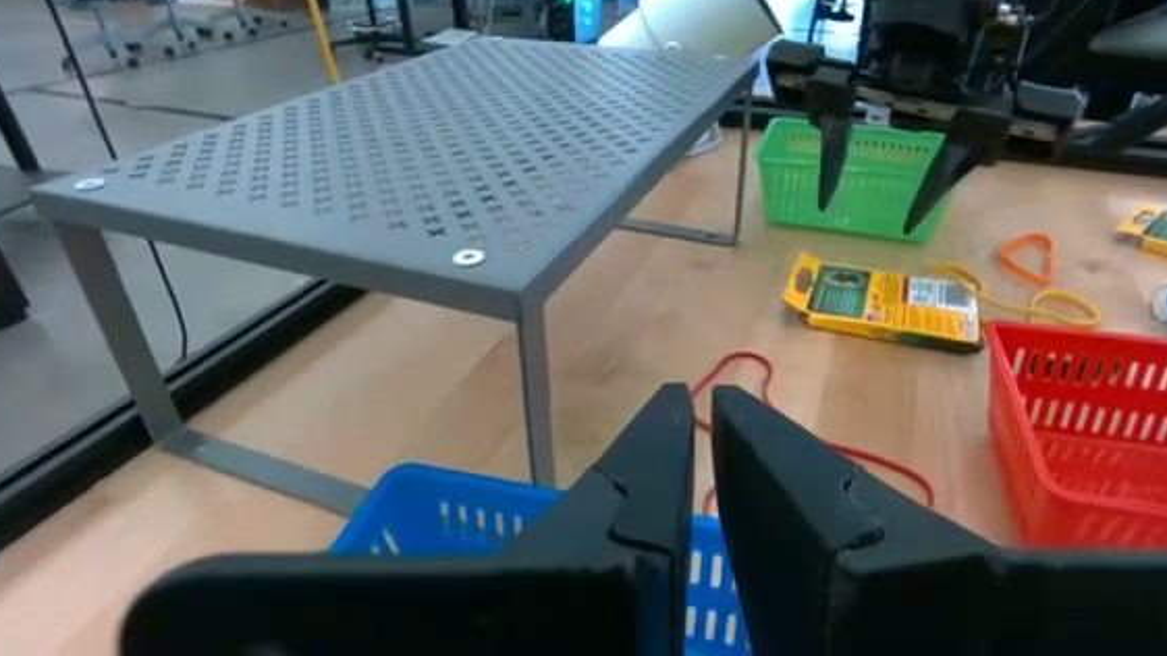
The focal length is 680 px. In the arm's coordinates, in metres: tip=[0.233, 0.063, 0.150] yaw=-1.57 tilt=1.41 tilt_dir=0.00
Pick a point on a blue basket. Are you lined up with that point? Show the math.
Blue basket: at (459, 511)
Spot straight below the gripper: below the picture
Gap right in the picture ≈ -0.073 m
Gap up in the picture ≈ 0.080 m
Picture right, in the arm's axes = (cos(yaw), sin(yaw)) = (cos(-1.57), sin(-1.57)) = (0.001, -1.000)
Picture up, in the arm's axes = (-sin(yaw), cos(yaw)) = (1.000, 0.001)
Move = gap right × picture right + gap up × picture up = -0.073 × (0.001, -1.000) + 0.080 × (1.000, 0.001) = (0.080, 0.073) m
New position = tip + move = (0.233, 0.063) + (0.080, 0.073) = (0.313, 0.136) m
Distance to move = √(0.080² + 0.073²) = 0.108 m
Lined up (within 0.02 m)? 0.108 ≥ 0.02, so no
